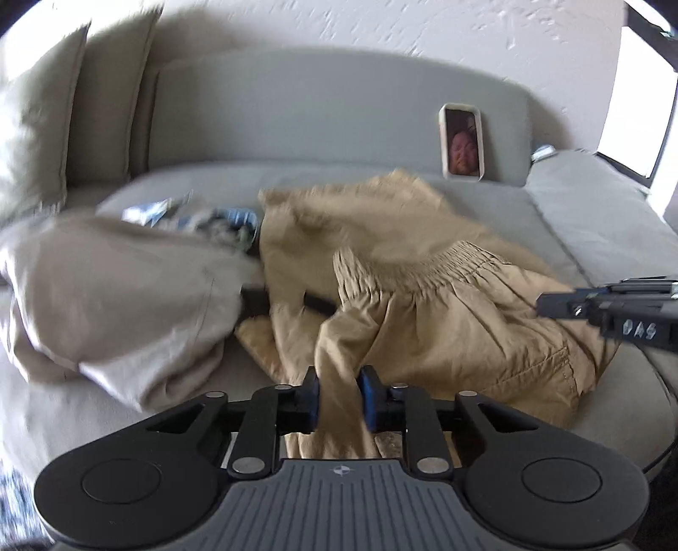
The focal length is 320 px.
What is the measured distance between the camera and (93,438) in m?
0.135

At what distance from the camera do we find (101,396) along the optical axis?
153 mm

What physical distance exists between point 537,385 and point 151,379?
22.5 centimetres

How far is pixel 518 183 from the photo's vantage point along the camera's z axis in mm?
583

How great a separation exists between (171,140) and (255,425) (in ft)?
2.423

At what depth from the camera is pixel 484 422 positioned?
73 millimetres

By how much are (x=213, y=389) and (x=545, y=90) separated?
0.933 meters

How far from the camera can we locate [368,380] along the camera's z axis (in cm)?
11.3

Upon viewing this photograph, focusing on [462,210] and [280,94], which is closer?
[462,210]

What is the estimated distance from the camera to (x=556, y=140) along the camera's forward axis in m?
0.650

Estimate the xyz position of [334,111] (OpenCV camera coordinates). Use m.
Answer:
(-0.020, -0.367, 0.554)

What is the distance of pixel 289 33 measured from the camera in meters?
0.538

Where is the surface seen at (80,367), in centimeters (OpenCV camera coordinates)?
(-17.3, 4.7, 14.8)

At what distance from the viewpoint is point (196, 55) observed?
0.545 meters

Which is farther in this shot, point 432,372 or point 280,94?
point 280,94

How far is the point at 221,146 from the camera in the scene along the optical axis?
590 millimetres

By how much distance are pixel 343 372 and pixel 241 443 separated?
75mm

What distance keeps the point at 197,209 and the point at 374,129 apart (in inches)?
15.26

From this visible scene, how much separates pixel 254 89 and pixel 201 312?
1.891 ft

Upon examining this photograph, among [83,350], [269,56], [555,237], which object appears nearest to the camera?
[83,350]

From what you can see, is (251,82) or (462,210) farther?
(251,82)

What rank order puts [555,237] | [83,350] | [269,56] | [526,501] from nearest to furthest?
1. [526,501]
2. [83,350]
3. [555,237]
4. [269,56]

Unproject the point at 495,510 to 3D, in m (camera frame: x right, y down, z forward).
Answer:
(0.027, 0.039, 0.042)
